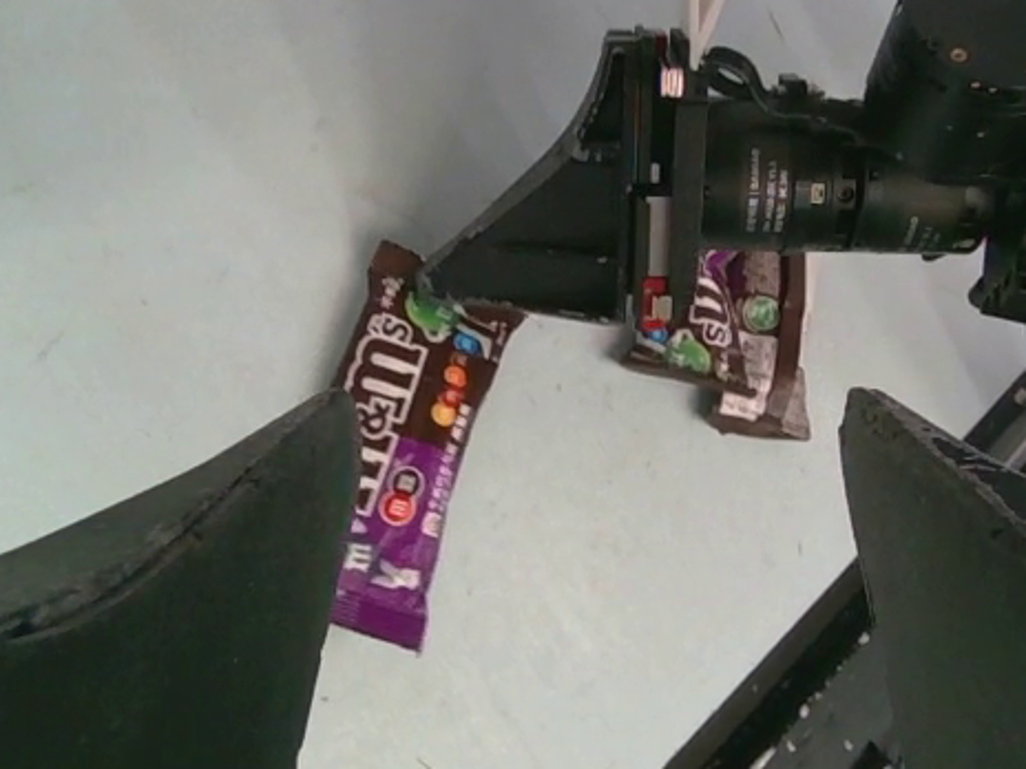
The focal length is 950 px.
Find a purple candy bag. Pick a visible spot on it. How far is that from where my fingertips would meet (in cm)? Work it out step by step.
Where the fingertips would meet: pixel (598, 404), depth ≈ 14.9 cm
Purple candy bag: pixel (425, 352), depth ≈ 35.5 cm
Forward = object depth − fingertip depth = 35.5 − 14.9 = 20.6 cm
Right of the fingertips ≈ -6.7 cm
Down from the fingertips ≈ 0.5 cm
Distance = √(forward² + right² + down²) = √(20.6² + (-6.7)² + 0.5²) = 21.7 cm
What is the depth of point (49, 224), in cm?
31.0
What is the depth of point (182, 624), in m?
0.09
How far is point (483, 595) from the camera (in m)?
0.37
